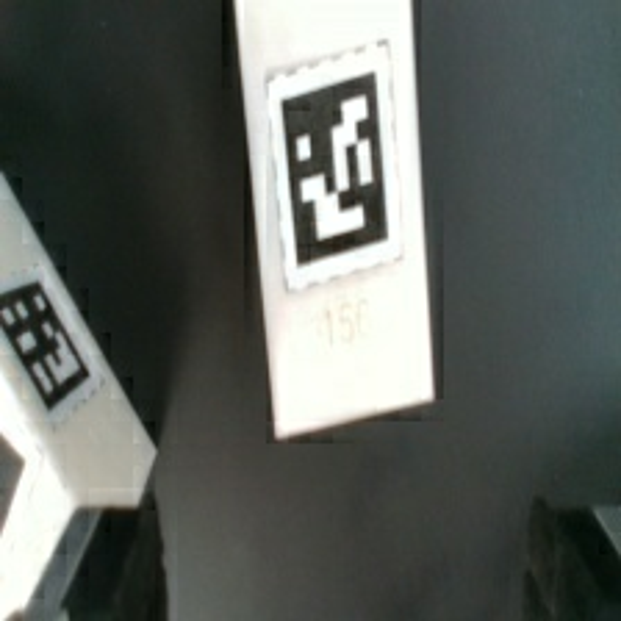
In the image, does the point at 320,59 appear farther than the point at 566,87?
No

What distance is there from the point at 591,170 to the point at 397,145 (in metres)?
0.07

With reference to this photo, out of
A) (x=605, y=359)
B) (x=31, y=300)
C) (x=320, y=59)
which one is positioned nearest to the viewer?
(x=320, y=59)

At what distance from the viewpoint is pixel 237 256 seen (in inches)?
5.05

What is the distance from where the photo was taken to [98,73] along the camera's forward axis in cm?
12.3

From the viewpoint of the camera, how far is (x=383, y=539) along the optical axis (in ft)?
0.45

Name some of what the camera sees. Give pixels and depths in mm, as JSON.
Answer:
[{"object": "white tagged leg", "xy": [347, 223], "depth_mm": 94}]

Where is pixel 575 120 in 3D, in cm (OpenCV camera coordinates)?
(7.5, -3.0, 12.7)

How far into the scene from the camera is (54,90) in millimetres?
123

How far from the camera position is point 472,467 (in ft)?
0.44

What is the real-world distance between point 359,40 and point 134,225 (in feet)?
0.24

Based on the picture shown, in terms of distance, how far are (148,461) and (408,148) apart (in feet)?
0.29

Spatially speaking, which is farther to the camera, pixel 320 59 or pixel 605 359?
pixel 605 359

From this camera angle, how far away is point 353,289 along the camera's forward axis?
0.10 metres

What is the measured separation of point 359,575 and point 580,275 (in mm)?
84

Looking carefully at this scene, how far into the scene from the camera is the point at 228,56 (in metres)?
0.12

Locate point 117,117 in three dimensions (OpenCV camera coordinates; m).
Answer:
(-0.056, -0.030, 0.124)

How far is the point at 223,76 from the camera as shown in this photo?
123mm
